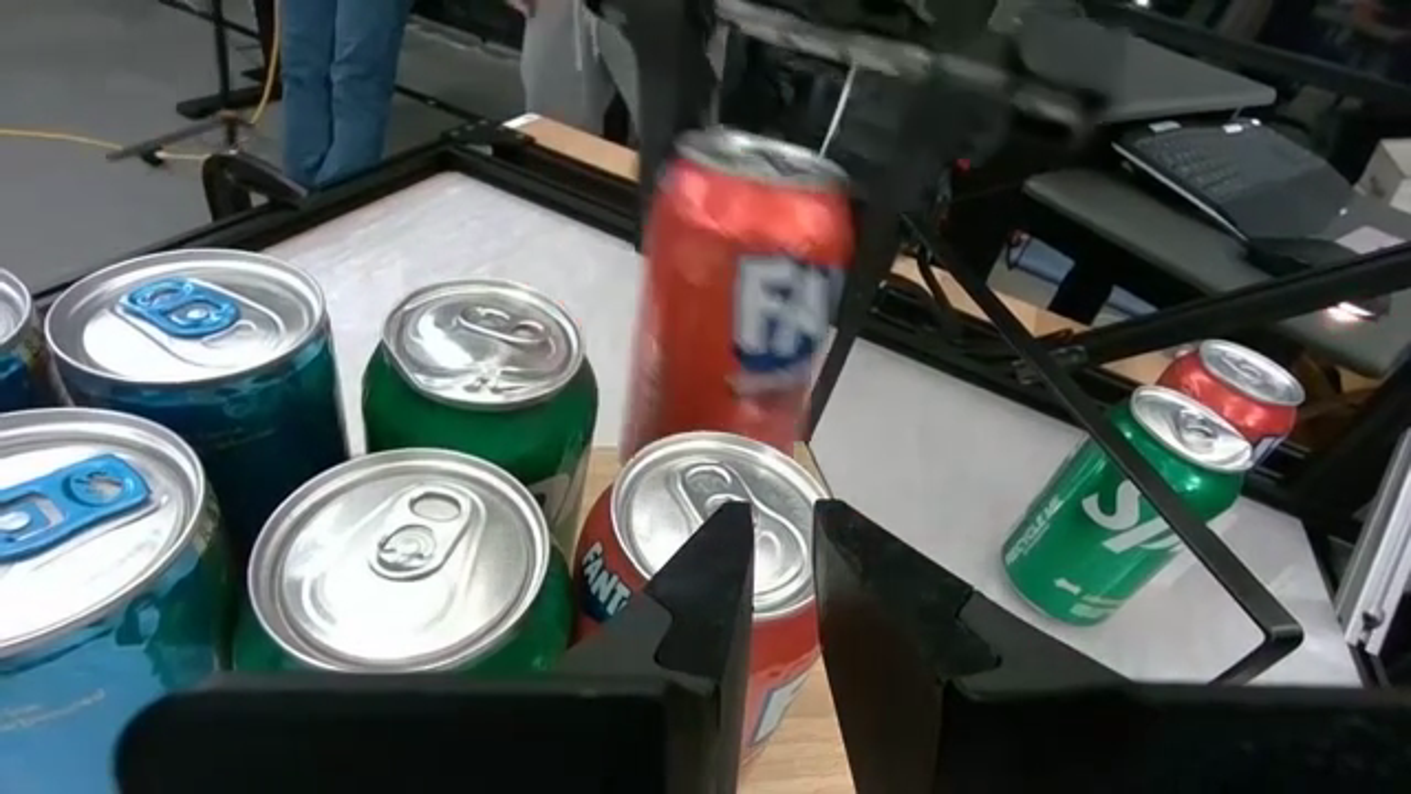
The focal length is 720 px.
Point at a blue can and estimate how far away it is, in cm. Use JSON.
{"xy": [115, 561], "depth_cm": 11.4}
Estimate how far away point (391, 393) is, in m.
0.174
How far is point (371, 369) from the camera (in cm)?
18.2
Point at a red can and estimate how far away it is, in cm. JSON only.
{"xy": [746, 250], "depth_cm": 19.3}
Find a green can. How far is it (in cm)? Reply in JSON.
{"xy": [477, 378], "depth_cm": 17.5}
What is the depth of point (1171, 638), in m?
0.388
